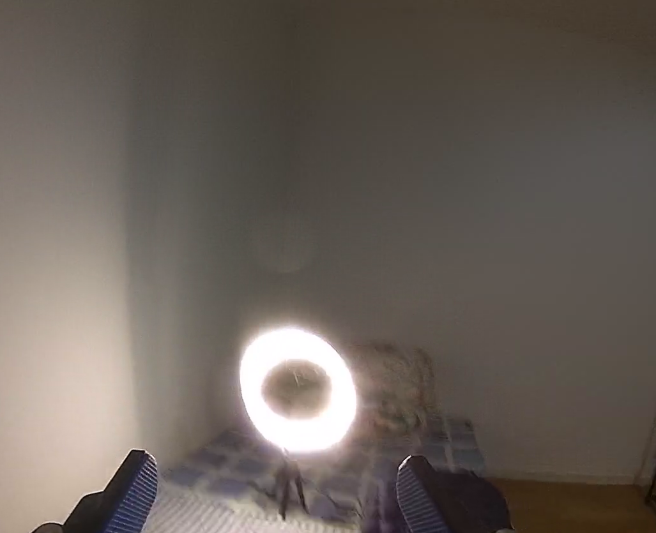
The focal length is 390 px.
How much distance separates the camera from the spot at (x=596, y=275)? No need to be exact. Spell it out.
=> Six feet.
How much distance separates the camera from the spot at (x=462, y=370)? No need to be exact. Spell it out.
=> Six feet.
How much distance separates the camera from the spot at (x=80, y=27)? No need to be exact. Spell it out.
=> Two feet.
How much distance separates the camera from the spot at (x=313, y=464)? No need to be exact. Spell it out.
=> Four feet.
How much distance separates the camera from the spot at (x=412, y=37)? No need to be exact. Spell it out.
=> Six feet.
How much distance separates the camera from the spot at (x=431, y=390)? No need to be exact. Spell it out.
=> Five feet.
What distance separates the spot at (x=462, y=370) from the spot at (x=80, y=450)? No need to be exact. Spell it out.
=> Six feet.
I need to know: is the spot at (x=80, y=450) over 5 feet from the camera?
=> No.
